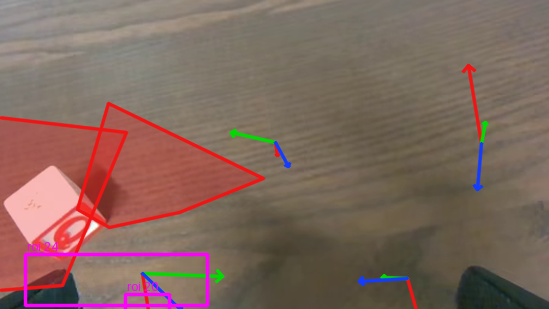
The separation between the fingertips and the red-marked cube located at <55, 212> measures 14 cm.
